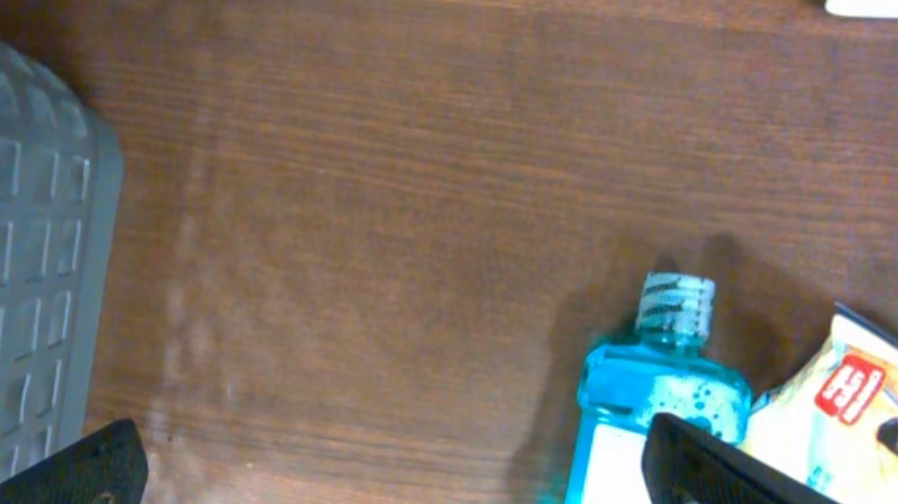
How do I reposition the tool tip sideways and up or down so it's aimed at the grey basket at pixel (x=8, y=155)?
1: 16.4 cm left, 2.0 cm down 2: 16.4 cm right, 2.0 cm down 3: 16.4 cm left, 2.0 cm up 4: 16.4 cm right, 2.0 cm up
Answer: 3
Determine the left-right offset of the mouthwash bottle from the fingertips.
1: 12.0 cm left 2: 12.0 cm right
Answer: 2
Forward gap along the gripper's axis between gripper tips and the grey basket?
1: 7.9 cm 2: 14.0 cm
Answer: 2
